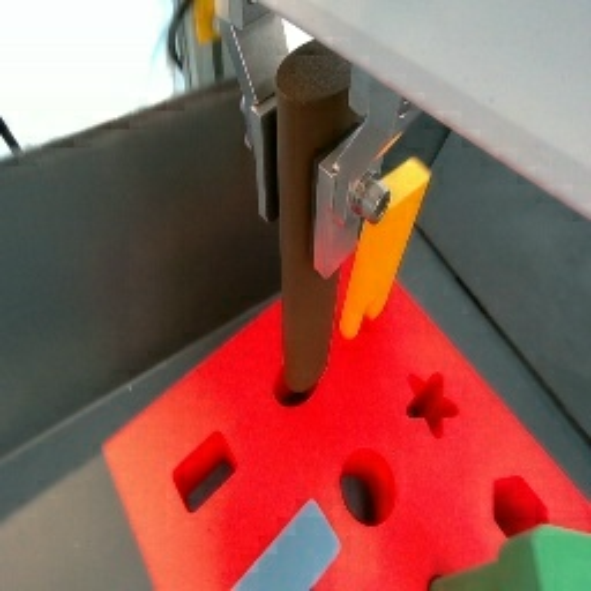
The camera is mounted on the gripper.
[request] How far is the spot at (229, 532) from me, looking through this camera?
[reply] around 20.7 cm
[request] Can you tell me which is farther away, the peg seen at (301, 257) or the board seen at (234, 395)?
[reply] the board
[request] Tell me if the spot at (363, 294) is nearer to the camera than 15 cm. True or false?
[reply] false
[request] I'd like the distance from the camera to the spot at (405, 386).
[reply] around 25.6 cm
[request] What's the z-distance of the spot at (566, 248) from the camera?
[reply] around 31.1 cm
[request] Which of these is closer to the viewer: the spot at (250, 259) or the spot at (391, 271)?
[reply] the spot at (391, 271)
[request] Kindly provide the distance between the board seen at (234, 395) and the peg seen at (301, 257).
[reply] around 11.3 cm
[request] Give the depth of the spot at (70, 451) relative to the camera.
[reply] around 26.8 cm
